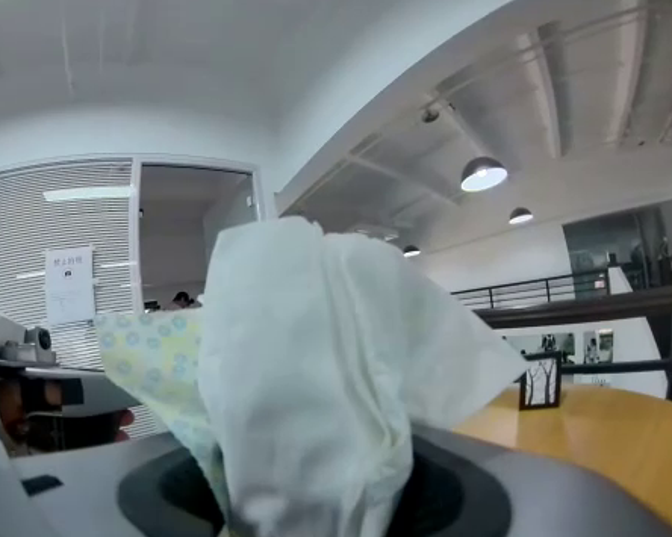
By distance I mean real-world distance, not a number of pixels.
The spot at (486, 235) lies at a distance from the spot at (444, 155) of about 2.13 m.
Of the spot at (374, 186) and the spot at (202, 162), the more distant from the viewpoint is the spot at (374, 186).
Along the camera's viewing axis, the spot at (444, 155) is 3.69 m out.
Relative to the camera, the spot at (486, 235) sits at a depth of 4.72 m.
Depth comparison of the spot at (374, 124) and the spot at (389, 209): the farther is the spot at (389, 209).
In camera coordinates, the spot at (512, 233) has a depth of 4.31 m.
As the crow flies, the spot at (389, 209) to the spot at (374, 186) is 1.16 m.
